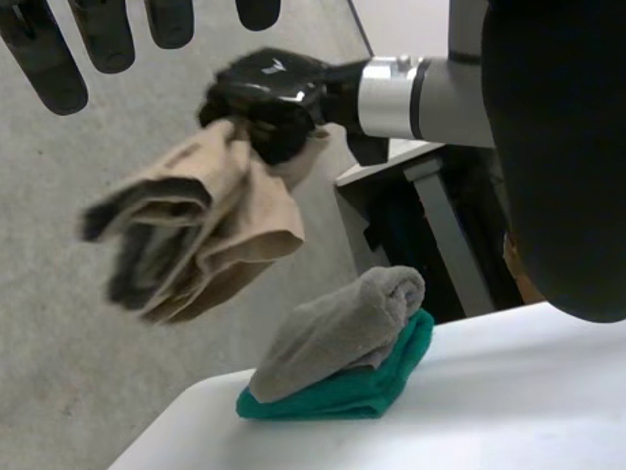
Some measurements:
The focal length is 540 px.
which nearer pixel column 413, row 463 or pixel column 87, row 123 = pixel column 413, row 463
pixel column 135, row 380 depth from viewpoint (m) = 0.84
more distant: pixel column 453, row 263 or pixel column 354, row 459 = pixel column 453, row 263
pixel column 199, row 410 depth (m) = 0.81
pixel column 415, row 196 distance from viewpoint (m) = 1.93
